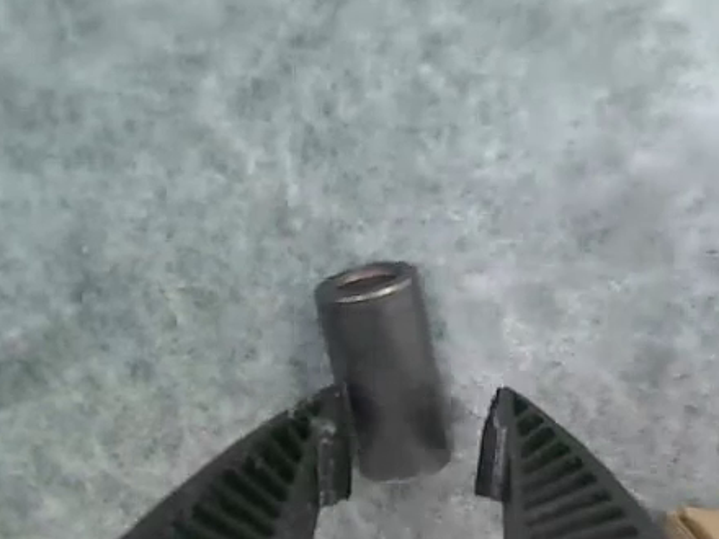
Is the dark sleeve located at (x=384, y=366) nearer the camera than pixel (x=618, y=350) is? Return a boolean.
true
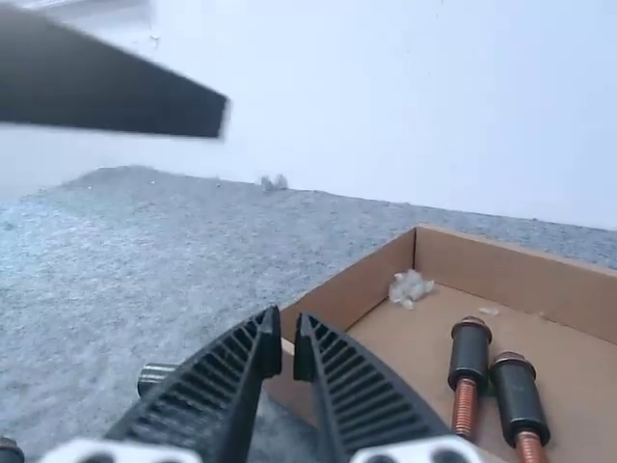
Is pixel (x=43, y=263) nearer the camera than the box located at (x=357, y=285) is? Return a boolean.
false
